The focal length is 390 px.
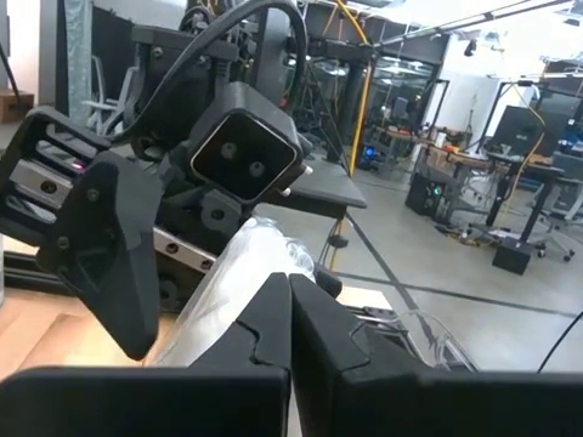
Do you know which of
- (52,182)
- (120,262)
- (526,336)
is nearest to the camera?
(120,262)

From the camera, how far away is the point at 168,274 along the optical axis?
0.202m

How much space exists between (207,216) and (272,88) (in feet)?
2.909

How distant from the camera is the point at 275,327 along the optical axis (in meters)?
0.072

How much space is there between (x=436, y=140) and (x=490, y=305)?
3149 mm

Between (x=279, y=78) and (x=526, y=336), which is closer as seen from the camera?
(x=279, y=78)

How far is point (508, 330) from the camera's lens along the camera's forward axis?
9.212 ft

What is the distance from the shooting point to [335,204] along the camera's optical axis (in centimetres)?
96.3

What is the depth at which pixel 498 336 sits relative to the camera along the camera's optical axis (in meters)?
2.701

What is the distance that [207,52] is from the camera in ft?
0.753

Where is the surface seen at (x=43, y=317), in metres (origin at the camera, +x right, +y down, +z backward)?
(-0.343, 0.137, -0.509)

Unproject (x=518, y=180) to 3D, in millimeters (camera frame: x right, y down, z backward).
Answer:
(2465, -419, -4531)

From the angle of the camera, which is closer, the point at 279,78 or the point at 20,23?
the point at 279,78

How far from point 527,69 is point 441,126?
46.14 inches

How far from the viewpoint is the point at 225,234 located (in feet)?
0.674

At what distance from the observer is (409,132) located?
19.119ft

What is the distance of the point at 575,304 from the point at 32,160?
4293mm

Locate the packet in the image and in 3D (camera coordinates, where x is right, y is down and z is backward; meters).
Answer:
(258, 257), at (-0.012, 0.014, -0.140)
